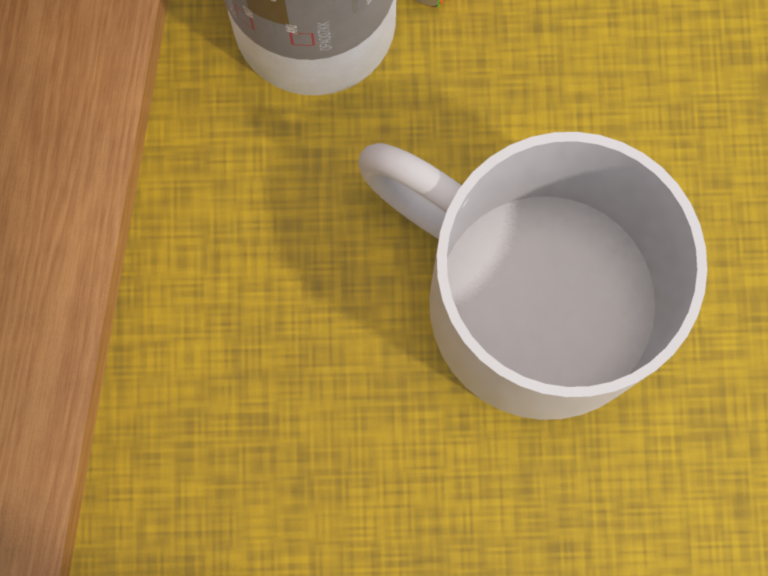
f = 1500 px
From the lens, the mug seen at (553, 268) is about 531 millimeters away.
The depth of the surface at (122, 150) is 526 millimeters.
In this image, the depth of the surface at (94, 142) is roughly 527 millimeters.
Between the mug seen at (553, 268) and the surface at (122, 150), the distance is 157 millimeters.
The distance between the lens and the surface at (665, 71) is 548 millimeters.
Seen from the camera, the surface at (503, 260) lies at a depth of 532 millimeters.
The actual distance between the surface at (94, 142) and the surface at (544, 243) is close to 162 millimeters.
